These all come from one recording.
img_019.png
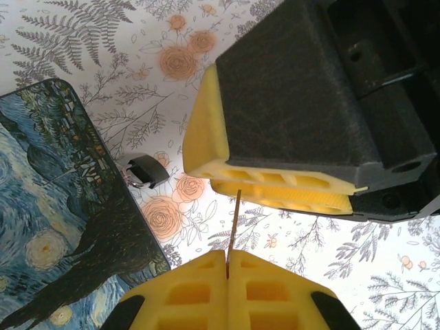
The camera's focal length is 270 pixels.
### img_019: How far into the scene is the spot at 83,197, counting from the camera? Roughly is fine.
18 centimetres from the camera.

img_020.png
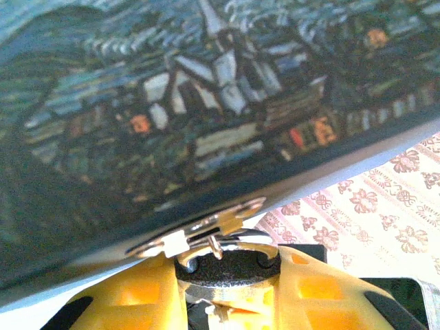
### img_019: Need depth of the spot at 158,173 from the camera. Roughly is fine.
25 centimetres from the camera.

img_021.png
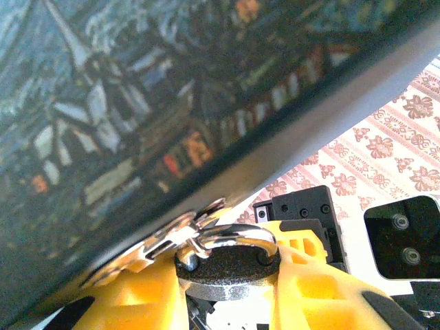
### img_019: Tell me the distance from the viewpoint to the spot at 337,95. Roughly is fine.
Estimated at 6 centimetres.

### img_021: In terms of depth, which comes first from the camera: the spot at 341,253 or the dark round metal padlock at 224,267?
The dark round metal padlock at 224,267, by the look of it.

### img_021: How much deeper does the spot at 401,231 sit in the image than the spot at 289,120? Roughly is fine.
10 centimetres.

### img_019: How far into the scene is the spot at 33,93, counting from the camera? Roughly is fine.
It's about 19 centimetres away.

